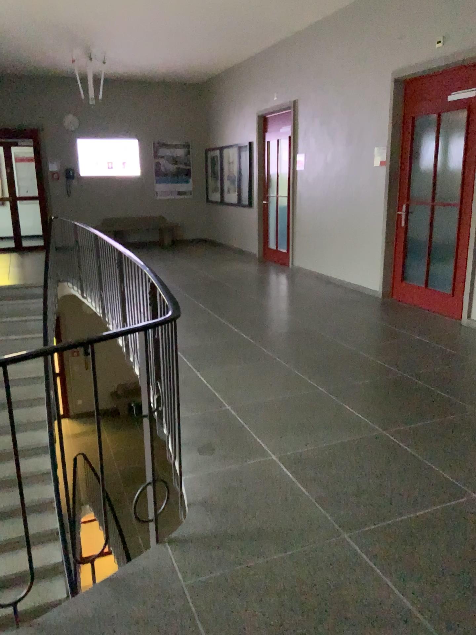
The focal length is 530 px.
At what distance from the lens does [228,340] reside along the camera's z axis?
15.4 feet

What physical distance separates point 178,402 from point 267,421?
0.58m

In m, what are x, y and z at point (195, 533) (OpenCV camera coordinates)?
(-0.17, 0.92, 2.17)

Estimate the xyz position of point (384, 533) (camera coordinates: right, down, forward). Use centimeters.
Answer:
(60, 91, 215)

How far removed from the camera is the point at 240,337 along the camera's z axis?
475 centimetres

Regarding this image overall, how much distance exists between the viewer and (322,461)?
2701mm

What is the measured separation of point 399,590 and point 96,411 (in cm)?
123

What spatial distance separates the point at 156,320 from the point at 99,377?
1.14ft

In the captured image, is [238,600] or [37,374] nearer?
[37,374]

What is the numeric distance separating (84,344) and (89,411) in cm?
25

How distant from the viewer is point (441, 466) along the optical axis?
8.62ft

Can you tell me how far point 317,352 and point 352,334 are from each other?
56 centimetres

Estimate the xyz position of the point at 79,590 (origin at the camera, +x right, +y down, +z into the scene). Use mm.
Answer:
(-551, 977, 1845)

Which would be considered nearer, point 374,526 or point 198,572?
point 198,572

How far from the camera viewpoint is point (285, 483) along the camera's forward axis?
252 cm

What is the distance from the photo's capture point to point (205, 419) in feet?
10.6

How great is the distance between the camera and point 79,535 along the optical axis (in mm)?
1869

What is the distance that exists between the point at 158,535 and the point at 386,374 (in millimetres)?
2250

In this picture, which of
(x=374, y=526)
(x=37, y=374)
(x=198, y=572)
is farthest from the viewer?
(x=374, y=526)

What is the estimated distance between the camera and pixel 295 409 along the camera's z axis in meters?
3.32

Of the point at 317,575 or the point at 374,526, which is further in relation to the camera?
the point at 374,526

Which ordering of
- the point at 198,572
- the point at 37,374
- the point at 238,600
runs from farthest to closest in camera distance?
the point at 198,572 → the point at 238,600 → the point at 37,374

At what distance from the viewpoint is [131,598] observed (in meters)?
1.84
